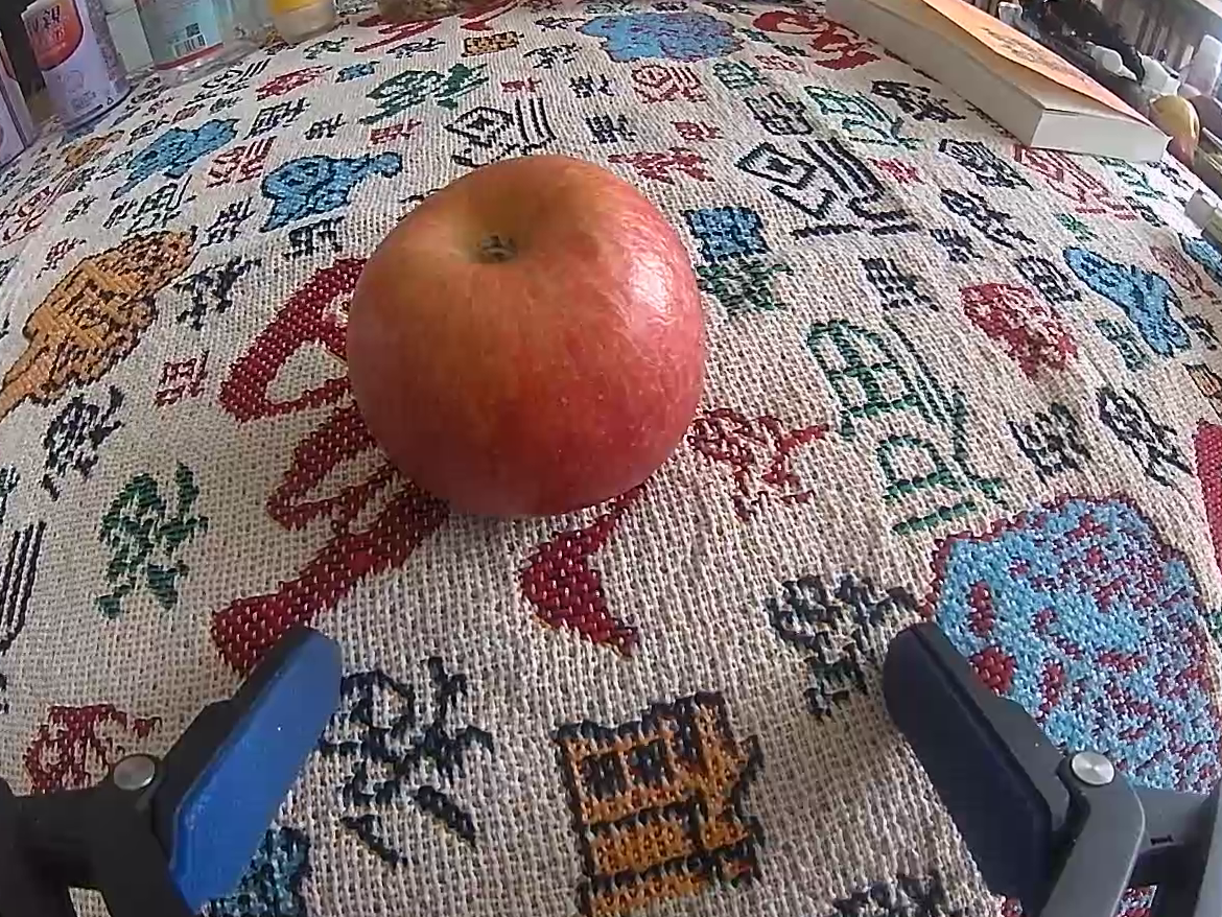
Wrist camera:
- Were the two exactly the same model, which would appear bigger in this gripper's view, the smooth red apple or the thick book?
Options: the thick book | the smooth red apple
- the smooth red apple
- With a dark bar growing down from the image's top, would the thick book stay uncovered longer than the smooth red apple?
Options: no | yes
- no
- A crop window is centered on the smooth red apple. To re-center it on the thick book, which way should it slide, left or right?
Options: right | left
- right
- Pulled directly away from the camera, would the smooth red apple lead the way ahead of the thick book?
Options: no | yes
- no
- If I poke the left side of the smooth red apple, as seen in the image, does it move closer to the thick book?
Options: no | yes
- yes
